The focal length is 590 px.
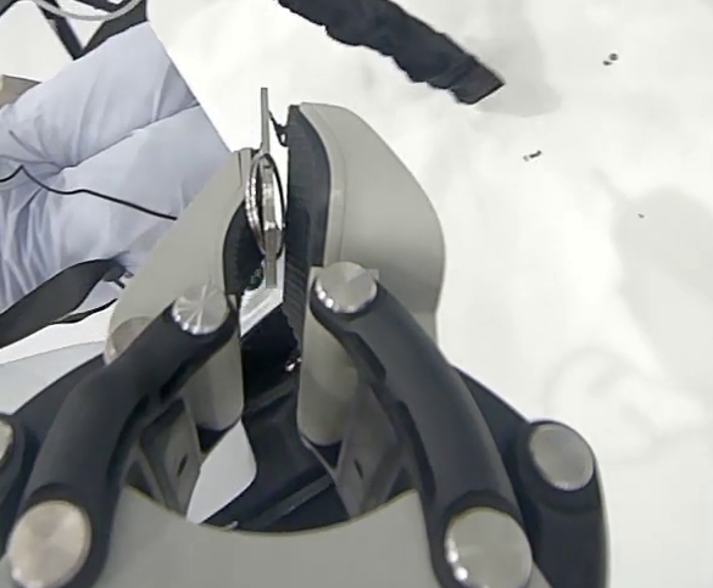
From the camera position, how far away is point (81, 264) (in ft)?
2.45

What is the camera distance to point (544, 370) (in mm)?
438

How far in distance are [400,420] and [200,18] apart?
25.05 inches

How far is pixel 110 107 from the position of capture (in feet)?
2.56

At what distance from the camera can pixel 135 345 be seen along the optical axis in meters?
0.08

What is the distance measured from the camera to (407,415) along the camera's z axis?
0.08 metres

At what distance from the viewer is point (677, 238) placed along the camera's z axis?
0.38m

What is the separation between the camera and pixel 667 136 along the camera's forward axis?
1.241 ft

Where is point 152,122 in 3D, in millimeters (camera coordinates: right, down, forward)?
(-296, -239, 781)

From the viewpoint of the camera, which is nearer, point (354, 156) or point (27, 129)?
point (354, 156)

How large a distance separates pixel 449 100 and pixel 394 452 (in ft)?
1.36

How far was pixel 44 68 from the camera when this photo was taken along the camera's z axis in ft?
6.03

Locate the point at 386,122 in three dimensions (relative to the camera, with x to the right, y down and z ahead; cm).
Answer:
(2.4, -14.4, 48.5)

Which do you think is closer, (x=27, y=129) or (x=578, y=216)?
(x=578, y=216)

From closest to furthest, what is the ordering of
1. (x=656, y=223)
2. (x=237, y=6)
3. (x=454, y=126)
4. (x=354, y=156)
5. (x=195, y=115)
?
(x=354, y=156) → (x=656, y=223) → (x=454, y=126) → (x=237, y=6) → (x=195, y=115)

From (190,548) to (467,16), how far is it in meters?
0.46

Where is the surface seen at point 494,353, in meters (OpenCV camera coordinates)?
(0.097, 0.042, 0.455)

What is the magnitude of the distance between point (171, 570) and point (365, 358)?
0.03m

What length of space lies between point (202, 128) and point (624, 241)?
0.54m

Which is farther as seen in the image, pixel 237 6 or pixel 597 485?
pixel 237 6

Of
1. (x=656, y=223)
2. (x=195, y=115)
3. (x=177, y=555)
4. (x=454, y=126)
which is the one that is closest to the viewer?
(x=177, y=555)

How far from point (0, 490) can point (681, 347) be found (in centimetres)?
40.2

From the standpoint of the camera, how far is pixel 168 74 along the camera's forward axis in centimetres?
75.4
